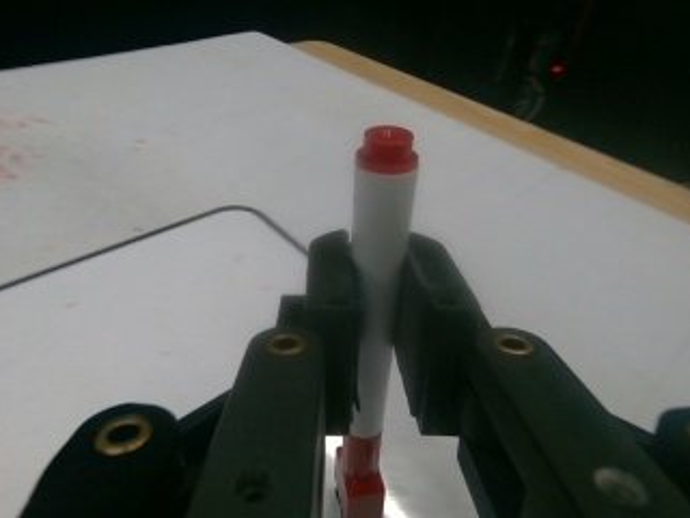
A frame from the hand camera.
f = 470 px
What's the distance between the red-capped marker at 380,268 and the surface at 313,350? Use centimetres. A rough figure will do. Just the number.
3
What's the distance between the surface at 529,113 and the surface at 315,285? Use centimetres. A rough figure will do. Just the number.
188
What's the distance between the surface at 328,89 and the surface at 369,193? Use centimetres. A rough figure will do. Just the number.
38
